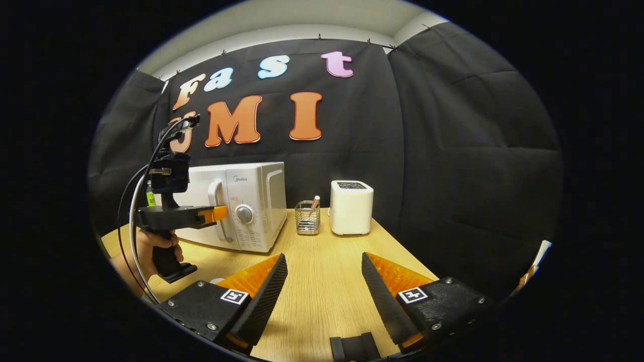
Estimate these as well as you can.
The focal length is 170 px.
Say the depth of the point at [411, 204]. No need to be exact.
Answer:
~70 cm
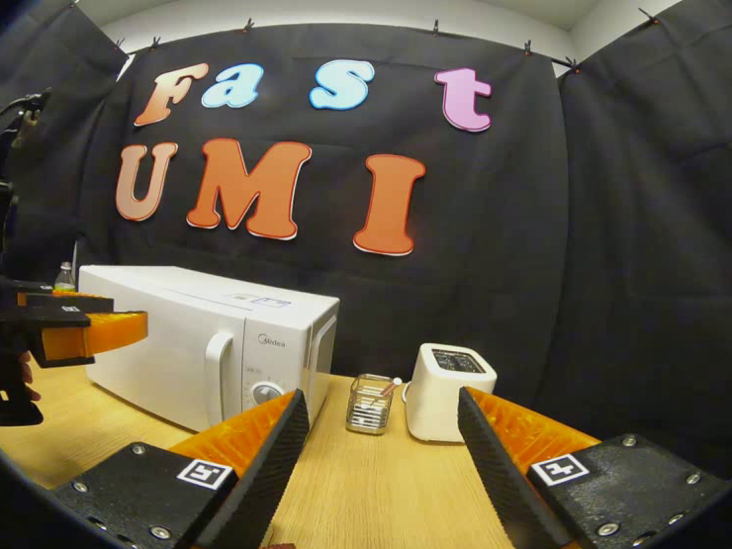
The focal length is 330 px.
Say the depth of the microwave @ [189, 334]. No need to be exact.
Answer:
~35 cm
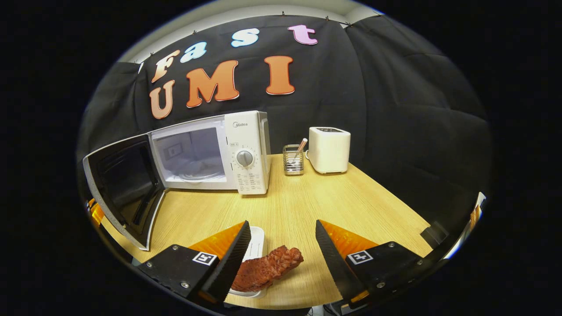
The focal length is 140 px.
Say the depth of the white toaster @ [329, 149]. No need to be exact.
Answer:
~42 cm
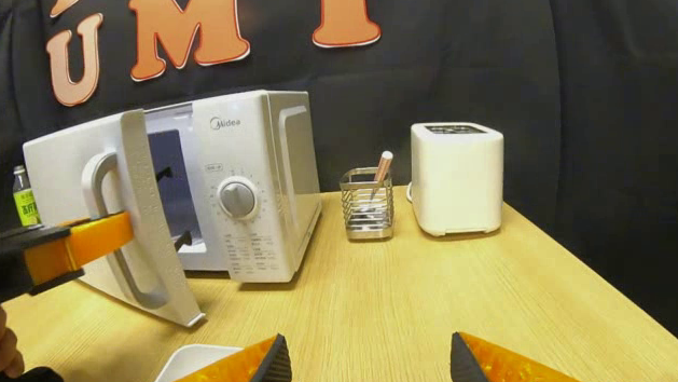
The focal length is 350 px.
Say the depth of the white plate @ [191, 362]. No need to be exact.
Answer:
~22 cm
